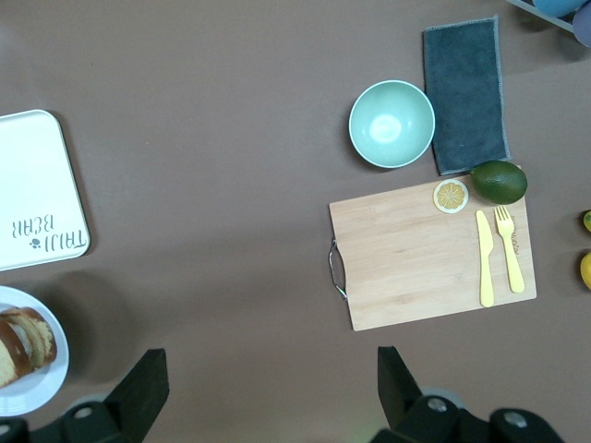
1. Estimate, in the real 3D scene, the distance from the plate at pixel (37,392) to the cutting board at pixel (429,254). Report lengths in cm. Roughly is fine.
71
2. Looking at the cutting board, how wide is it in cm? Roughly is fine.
32
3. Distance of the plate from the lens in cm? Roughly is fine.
59
